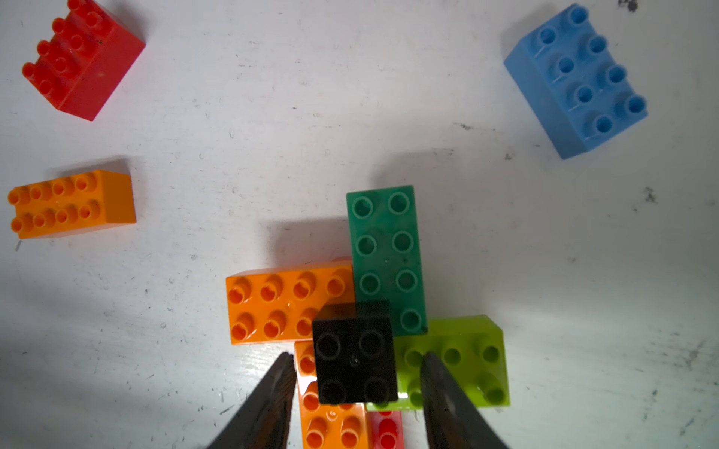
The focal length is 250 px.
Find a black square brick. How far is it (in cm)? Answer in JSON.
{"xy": [354, 352], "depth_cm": 9.6}
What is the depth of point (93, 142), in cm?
17.6
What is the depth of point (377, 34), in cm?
15.5
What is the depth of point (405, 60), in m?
0.153
